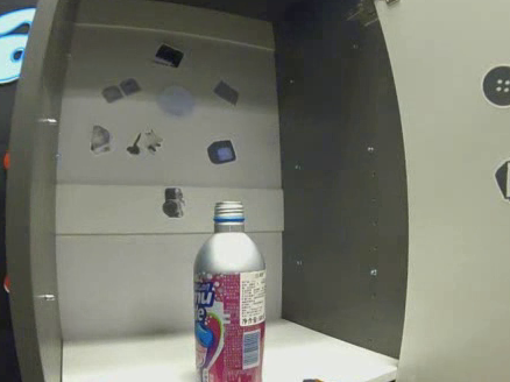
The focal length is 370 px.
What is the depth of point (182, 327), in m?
0.550
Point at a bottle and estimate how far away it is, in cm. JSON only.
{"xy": [228, 261], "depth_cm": 31.1}
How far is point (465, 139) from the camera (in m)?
0.284
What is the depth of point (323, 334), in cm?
50.6
